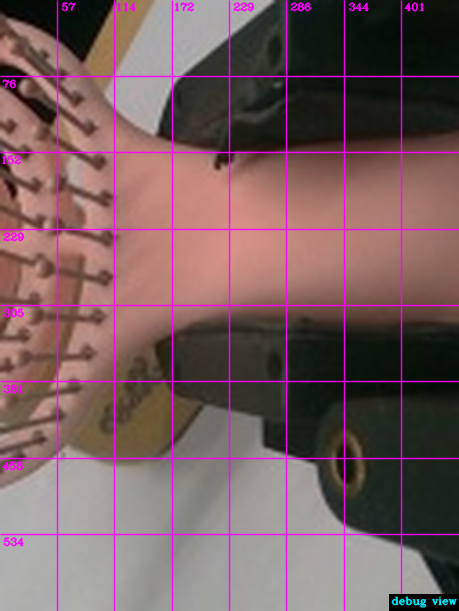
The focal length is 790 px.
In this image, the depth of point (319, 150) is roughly 9.1 centimeters.
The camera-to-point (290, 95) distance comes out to 7.7 centimeters.
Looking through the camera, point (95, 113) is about 9.4 centimeters away.
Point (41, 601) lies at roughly 33.8 centimeters from the camera.
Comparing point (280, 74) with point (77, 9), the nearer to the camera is point (280, 74).
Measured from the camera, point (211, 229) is 9.2 centimeters away.
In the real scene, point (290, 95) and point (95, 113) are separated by 2.8 centimeters, point to point.
